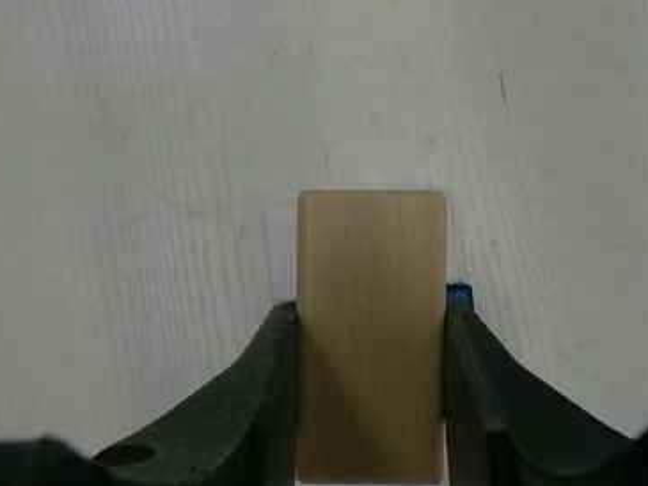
depth reading for the tan block at (x=373, y=318) (metres): 0.136
pixel (x=391, y=75) depth value (metres): 0.226
pixel (x=608, y=270)/pixel (x=389, y=458) closer to camera: pixel (x=389, y=458)
